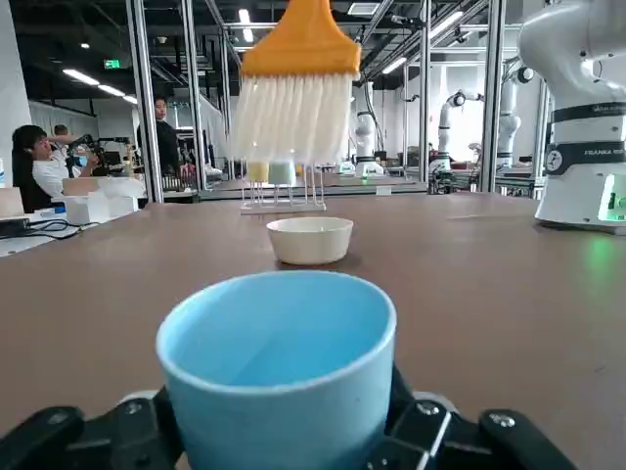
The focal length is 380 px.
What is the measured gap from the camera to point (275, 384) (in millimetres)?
148

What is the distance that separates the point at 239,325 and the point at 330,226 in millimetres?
418

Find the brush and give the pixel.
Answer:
[293, 88]

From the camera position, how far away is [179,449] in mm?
115

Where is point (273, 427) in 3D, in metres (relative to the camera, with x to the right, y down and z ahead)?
(-0.009, 0.042, 0.085)

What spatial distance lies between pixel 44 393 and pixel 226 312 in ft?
0.57

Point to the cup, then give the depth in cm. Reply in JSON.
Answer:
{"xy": [279, 363], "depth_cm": 14.8}

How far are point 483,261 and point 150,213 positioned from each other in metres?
0.90

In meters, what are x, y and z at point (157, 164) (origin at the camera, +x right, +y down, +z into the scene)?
(-0.522, -0.251, 1.260)

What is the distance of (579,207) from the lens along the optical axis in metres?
0.65

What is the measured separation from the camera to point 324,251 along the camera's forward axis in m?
0.48

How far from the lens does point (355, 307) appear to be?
133 mm

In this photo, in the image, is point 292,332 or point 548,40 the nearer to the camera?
point 292,332

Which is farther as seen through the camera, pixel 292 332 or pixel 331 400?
pixel 292 332

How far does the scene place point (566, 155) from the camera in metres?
0.66

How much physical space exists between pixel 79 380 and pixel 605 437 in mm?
296

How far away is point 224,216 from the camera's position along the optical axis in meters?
0.95

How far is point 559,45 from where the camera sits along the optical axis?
2.046 feet

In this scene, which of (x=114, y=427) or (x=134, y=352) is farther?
(x=134, y=352)
